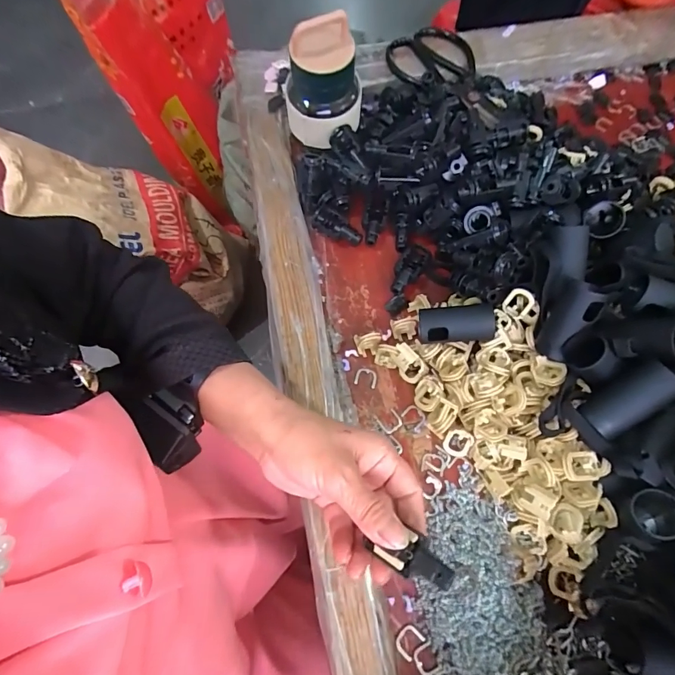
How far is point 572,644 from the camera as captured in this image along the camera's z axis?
0.964 feet

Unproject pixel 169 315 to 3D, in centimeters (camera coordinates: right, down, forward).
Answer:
(-11.6, -1.5, 27.8)

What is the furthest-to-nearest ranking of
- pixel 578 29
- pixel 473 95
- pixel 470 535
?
1. pixel 578 29
2. pixel 473 95
3. pixel 470 535

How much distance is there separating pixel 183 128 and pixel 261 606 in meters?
0.889

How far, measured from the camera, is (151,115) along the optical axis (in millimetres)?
815

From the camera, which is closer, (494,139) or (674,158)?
(494,139)

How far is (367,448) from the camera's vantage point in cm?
25.2

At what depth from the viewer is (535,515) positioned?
0.302 m

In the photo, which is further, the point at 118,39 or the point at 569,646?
the point at 118,39

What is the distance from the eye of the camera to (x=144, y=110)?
0.800 meters

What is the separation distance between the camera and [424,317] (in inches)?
13.78

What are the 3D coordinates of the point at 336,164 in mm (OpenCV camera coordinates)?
(-1, -177, 414)

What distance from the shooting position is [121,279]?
0.280 metres

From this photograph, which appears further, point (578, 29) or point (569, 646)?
point (578, 29)

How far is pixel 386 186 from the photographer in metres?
0.408

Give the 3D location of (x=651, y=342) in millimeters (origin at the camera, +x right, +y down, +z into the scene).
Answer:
(230, 4, 297)

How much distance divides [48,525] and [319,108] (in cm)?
39.9

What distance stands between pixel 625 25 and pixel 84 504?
28.50 inches

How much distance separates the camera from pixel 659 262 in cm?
33.9

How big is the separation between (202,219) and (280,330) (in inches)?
23.95

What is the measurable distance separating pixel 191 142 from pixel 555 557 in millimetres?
982

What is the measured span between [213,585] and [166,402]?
14.8cm

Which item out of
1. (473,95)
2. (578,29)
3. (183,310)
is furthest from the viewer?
(578,29)
